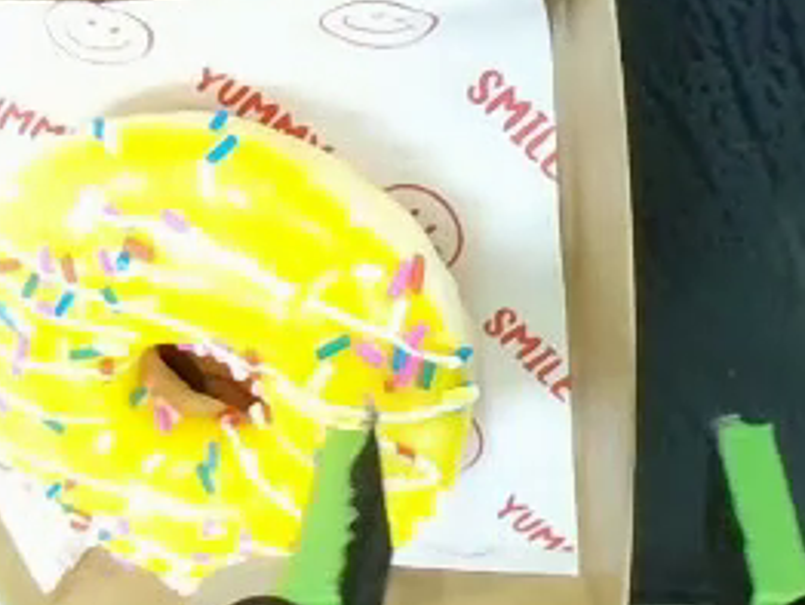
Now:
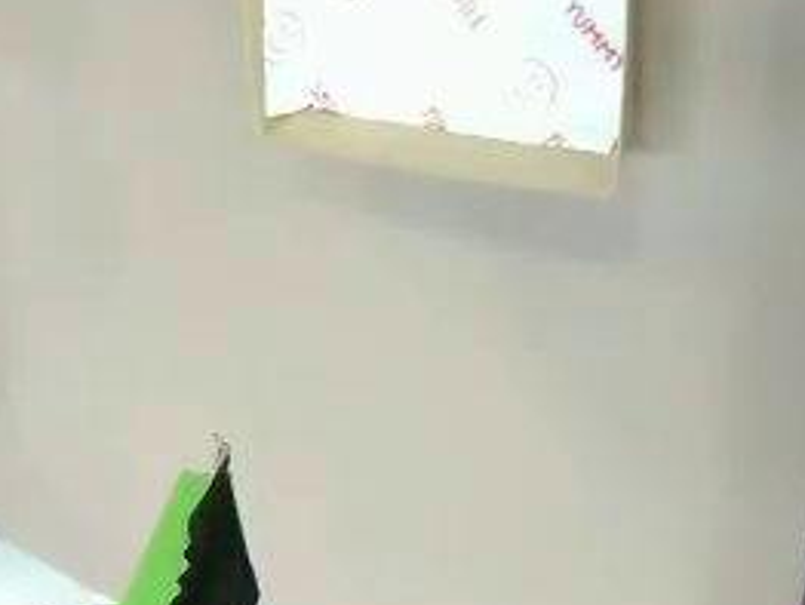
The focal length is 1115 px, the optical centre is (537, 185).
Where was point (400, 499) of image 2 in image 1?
out of view
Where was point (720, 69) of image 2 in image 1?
out of view
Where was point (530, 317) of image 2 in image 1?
out of view
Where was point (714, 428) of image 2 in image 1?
out of view
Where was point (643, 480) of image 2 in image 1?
out of view
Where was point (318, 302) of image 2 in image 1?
out of view
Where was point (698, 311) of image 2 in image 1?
out of view
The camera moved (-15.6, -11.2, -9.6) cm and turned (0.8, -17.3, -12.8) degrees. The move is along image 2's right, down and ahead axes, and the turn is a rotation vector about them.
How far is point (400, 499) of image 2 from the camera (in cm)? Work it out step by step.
Match in image 1: out of view, so can't triangulate
Depth by eye ≈ 42.7 cm
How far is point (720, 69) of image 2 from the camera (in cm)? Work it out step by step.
Match in image 1: out of view, so can't triangulate
Depth by eye ≈ 30.9 cm
